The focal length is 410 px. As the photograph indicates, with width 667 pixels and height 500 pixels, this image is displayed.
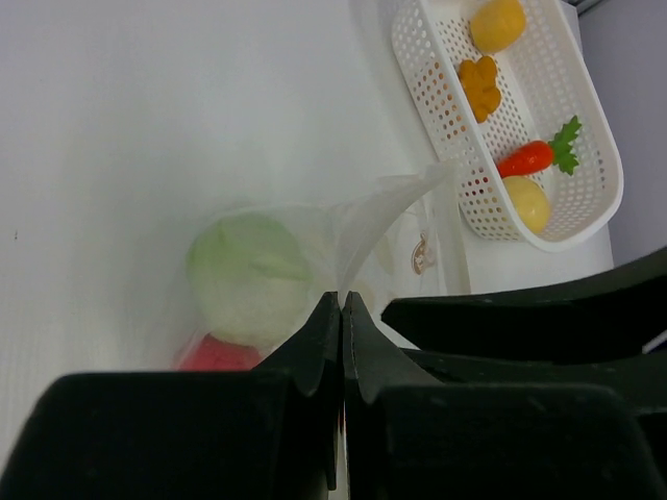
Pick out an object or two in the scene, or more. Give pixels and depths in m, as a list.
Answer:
- lemon [526, 203]: 0.438 m
- white basket [460, 153]: 0.434 m
- chilli [526, 158]: 0.500 m
- table [156, 125]: 0.342 m
- orange ball [497, 23]: 0.501 m

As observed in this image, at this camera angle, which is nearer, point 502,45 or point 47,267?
point 47,267

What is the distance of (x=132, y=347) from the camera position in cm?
31.0

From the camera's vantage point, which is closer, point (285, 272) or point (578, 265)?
point (285, 272)

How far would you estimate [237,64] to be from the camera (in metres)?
0.38

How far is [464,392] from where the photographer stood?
0.03 m

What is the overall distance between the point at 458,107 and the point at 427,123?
0.06m

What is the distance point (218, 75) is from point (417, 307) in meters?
0.31

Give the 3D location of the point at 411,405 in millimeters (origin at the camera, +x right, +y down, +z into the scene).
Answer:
(6, 12, 33)

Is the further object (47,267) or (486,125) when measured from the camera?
(486,125)

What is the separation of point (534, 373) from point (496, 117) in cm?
50.3

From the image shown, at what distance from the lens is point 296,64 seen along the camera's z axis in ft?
1.36

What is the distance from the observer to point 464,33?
0.53 m

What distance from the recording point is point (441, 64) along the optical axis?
1.319 ft

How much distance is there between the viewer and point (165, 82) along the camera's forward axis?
1.147 feet

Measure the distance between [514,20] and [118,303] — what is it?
0.54 metres

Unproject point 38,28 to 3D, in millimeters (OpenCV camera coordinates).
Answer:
(-233, -172, 312)

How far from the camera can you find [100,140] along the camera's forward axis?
320 millimetres
